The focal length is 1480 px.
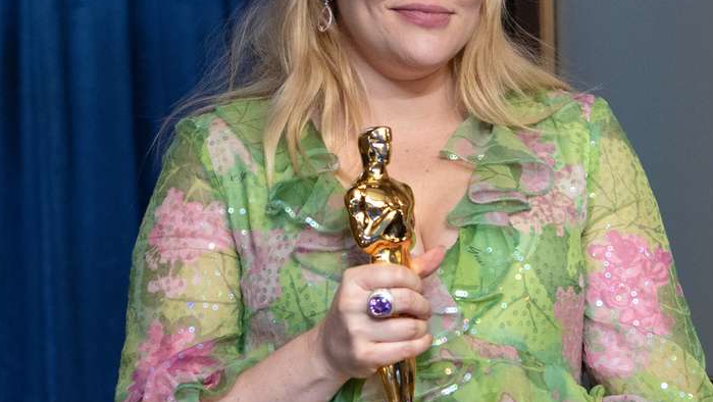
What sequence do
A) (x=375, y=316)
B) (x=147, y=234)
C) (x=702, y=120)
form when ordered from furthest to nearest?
(x=702, y=120) > (x=147, y=234) > (x=375, y=316)

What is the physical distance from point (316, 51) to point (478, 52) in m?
0.20

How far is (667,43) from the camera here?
85.4 inches

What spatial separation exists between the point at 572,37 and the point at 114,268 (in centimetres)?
82

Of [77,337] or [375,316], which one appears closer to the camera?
[375,316]

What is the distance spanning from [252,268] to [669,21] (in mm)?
831

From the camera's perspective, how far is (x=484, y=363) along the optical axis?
1596 mm

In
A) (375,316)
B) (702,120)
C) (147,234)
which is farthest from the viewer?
(702,120)

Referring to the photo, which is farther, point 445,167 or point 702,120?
point 702,120

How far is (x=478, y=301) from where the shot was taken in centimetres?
162

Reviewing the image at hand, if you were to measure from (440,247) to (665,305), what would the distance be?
0.33 m

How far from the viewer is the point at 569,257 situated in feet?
5.48

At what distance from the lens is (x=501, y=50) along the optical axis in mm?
1840

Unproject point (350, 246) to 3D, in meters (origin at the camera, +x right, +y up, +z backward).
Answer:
(-0.01, -0.05, -1.66)

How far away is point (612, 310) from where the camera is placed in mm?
1663

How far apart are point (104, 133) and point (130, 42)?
0.50 ft

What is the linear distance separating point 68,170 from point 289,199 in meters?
0.78

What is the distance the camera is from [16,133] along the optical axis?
2.29 meters

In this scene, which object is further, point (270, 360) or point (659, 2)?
point (659, 2)

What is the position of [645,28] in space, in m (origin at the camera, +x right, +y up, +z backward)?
(0.44, 0.26, -2.22)

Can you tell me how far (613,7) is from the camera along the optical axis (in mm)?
2293

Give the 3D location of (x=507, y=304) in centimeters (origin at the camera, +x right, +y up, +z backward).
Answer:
(17, -11, -162)

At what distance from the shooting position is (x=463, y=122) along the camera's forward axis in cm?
179
